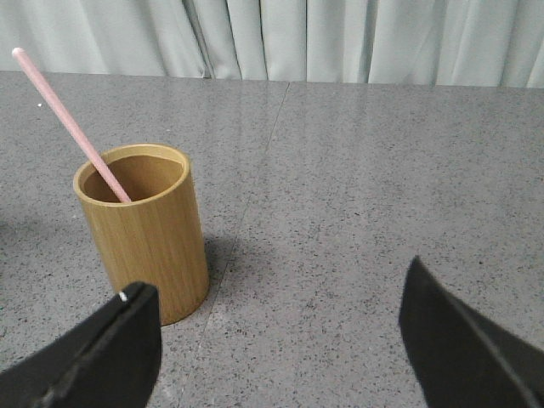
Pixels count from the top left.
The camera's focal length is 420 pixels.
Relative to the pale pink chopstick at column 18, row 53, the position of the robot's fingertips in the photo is lower.
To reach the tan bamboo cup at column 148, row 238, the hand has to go left.
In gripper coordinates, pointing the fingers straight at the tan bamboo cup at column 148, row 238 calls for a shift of 9.0 cm left and 6.3 cm down.
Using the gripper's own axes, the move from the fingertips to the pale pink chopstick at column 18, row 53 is 17.1 cm left, 6.0 cm up and 19.6 cm forward.
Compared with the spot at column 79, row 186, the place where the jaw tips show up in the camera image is lower.
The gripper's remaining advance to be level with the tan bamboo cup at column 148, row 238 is 17.0 cm.
